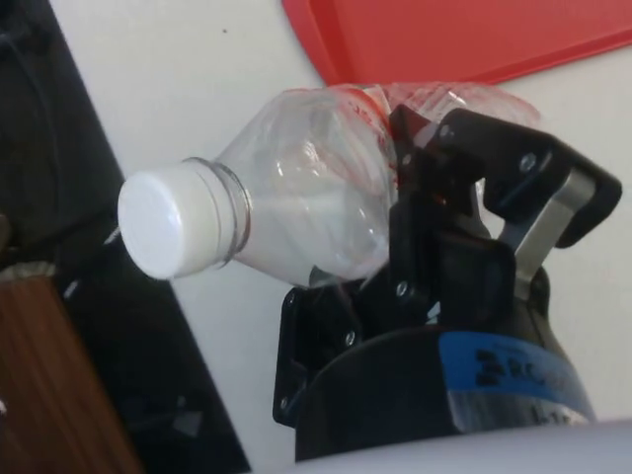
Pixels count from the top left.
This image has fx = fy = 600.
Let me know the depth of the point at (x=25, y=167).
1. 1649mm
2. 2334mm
1. 1649mm

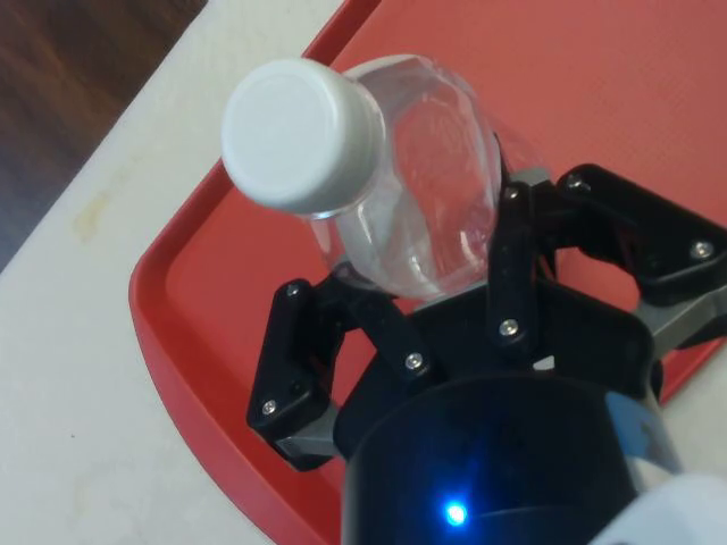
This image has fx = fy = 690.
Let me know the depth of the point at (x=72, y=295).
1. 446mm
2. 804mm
1. 446mm

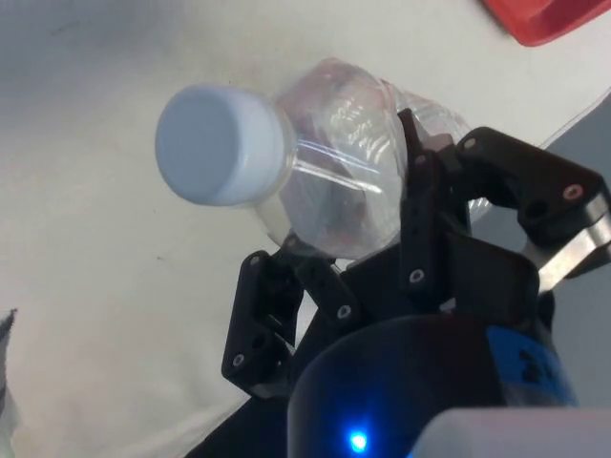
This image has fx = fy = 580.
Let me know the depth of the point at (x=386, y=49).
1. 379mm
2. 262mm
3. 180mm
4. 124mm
1. 379mm

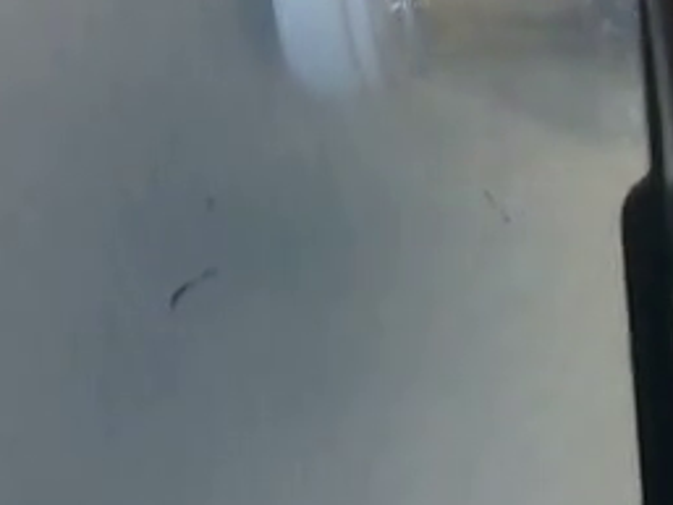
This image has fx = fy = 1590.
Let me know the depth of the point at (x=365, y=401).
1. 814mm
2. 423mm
2. 423mm

